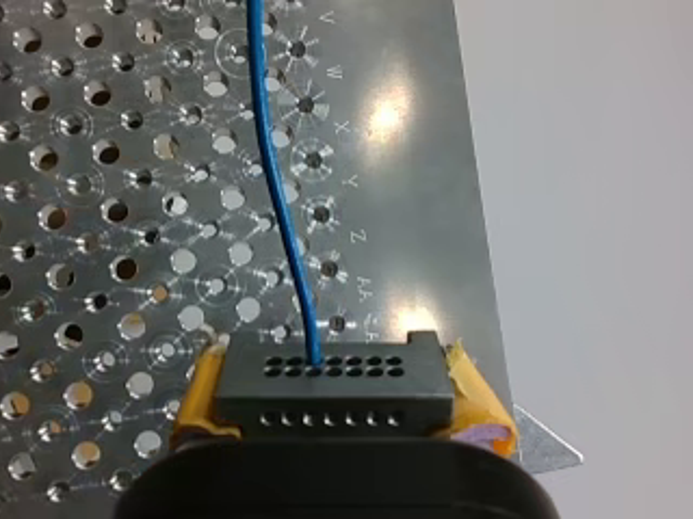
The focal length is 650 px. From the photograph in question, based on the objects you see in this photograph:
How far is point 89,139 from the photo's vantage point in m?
0.220

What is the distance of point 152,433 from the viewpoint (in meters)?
0.218

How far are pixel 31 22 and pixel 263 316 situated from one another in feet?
0.414

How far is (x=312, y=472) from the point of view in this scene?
0.076 meters

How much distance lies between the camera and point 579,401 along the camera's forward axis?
0.878ft

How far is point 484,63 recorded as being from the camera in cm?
26.4

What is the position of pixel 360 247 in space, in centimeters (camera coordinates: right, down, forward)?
(0.5, -0.4, 23.7)

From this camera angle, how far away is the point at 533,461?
0.860ft

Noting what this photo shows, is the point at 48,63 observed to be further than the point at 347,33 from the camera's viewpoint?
No

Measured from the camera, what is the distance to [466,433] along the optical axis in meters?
0.110

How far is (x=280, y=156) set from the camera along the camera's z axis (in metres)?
0.233

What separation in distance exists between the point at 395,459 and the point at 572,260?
0.692 feet

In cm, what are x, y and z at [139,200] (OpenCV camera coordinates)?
(-7.1, -2.0, 22.2)

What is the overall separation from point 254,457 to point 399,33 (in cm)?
20.2

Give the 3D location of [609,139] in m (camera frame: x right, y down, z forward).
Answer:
(0.108, -0.049, 0.275)

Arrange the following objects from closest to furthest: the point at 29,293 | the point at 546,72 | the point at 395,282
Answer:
the point at 29,293, the point at 395,282, the point at 546,72

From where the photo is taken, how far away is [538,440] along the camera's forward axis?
263mm

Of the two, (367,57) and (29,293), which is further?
(367,57)

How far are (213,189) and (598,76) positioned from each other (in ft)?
0.543

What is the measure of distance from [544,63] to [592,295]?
0.096m

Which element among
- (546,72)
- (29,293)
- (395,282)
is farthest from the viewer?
(546,72)

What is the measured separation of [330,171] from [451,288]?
2.45 inches

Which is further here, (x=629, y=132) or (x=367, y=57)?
(x=629, y=132)
